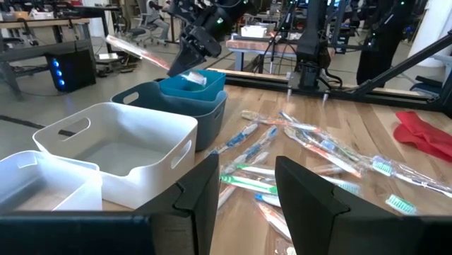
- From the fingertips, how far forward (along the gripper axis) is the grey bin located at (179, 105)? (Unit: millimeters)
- 425 millimeters
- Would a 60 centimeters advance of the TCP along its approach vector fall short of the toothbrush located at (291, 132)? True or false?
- false
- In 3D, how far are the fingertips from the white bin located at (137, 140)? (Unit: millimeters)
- 363 millimeters
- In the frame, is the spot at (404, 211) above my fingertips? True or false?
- false
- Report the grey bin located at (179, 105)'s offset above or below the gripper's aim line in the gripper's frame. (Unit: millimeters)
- 74 millimeters down
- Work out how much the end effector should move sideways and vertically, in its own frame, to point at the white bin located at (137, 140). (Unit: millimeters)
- 179 millimeters to the left, 109 millimeters down
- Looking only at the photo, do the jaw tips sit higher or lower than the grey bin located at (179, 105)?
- lower
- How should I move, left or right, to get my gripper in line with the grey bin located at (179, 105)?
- left
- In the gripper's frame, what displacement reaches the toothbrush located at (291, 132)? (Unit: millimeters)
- 127 millimeters to the right, 120 millimeters down, 371 millimeters forward
